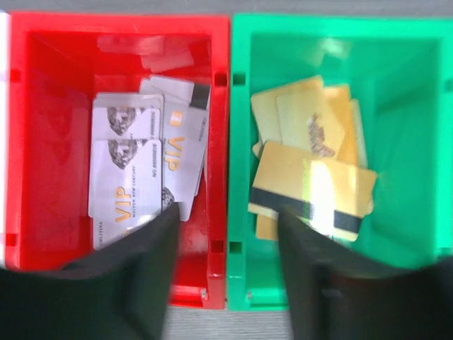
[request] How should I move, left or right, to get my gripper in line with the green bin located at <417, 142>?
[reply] Right.
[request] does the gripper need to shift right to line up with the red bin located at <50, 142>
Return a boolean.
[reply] False
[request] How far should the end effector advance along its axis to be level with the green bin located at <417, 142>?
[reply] 4.7 centimetres.
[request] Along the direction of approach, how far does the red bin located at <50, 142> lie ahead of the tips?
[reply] 5.5 centimetres.
